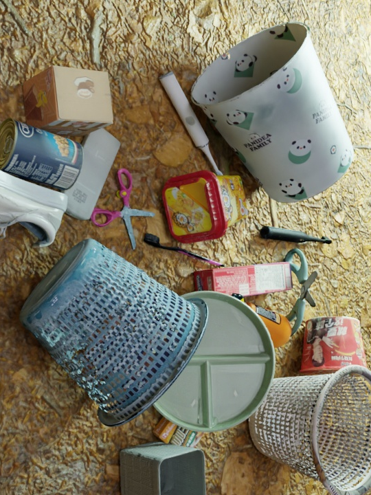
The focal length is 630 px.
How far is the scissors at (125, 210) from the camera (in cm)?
102.2
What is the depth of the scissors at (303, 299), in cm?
122.8
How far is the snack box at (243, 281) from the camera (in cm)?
116.4
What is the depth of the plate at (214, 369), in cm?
104.4
